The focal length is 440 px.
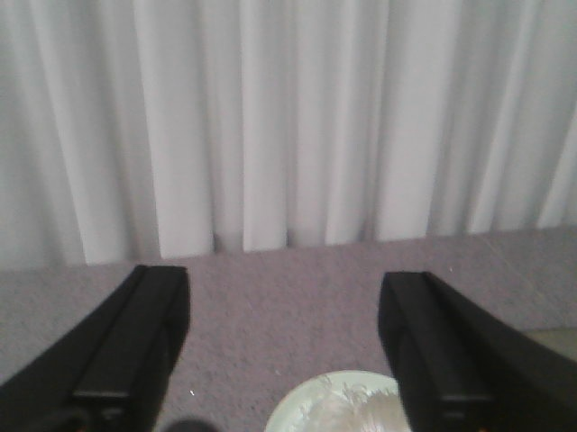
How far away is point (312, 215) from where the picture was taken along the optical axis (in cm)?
75.8

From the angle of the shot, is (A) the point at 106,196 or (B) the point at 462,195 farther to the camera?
(B) the point at 462,195

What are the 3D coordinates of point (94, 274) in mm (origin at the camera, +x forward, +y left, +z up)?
(678, 297, -120)

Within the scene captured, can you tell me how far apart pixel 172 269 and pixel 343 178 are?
60.6 centimetres

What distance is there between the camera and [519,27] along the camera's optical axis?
63.6 cm

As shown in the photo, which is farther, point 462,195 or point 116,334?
point 462,195

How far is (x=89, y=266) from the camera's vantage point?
0.697 metres

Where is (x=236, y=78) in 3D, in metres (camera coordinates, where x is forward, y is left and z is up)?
(0.629, 0.075, 0.167)

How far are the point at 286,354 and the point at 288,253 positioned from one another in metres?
0.214

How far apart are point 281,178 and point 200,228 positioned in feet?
0.506

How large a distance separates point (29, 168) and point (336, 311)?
19.52 inches

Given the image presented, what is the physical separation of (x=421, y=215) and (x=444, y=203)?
0.211ft

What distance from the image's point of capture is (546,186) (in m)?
0.782

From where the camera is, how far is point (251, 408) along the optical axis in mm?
471

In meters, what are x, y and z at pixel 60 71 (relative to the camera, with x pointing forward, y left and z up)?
(0.569, 0.291, 0.159)

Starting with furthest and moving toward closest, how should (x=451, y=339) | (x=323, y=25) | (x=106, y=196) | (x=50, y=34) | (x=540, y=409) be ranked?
(x=106, y=196) → (x=323, y=25) → (x=50, y=34) → (x=451, y=339) → (x=540, y=409)

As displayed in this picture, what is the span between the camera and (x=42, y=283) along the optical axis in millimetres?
662

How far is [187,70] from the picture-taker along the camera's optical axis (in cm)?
59.9

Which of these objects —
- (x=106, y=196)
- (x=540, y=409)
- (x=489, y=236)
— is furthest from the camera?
(x=489, y=236)

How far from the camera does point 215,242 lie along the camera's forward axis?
2.487 ft

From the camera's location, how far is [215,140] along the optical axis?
2.212 ft

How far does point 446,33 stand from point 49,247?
694 mm

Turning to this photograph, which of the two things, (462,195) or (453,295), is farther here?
(462,195)
